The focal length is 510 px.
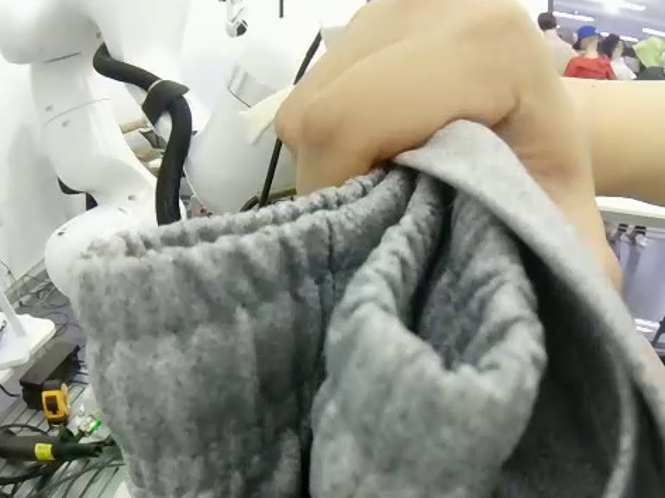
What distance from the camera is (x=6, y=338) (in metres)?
0.890

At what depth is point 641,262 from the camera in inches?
132.42

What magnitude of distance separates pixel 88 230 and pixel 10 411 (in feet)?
1.534

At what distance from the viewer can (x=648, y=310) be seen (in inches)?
106.07

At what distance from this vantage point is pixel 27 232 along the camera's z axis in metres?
3.054

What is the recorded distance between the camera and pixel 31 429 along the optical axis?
753 mm

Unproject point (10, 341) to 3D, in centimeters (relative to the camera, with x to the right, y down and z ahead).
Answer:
(-65.8, 17.6, 88.7)

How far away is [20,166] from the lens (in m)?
2.922

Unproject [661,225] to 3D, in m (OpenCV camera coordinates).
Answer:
(1.159, -0.100, 1.547)

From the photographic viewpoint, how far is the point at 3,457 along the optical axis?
2.218 feet

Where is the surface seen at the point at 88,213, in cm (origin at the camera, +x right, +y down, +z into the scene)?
(-33.2, -5.2, 64.0)

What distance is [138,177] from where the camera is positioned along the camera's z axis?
711mm

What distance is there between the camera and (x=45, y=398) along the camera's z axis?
76.2 centimetres
